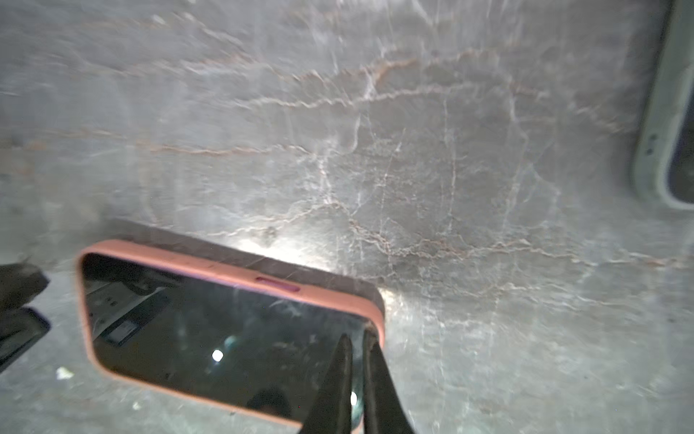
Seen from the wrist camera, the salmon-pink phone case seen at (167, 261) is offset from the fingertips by 8.8 cm to the left.
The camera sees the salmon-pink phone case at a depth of 11.6 cm.
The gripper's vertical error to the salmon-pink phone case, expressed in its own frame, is 1.4 cm up.
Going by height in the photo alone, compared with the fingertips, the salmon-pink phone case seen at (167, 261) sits higher.
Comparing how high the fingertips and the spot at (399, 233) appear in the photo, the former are lower.
